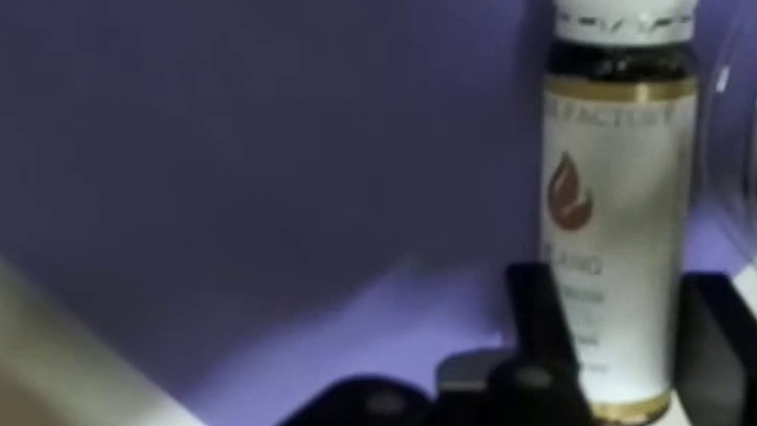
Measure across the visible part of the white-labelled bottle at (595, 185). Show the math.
Physical size ~ 2.3 cm
Edge pixels: (540, 184), (691, 188)
Size in pixels = sqrt((691 - 540)**2 + (188 - 184)**2) = 151 px
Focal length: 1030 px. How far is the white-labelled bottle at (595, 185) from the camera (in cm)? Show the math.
Distance = focal length * physical size / size in pixels = 1030 * 2.3 / 151 = 15.7 cm
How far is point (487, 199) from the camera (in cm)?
17.4
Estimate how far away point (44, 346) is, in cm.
15.2
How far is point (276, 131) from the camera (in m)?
0.155
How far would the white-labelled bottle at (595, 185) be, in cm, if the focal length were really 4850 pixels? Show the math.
Distance = focal length * physical size / size in pixels = 4850 * 2.3 / 151 = 73.9 cm
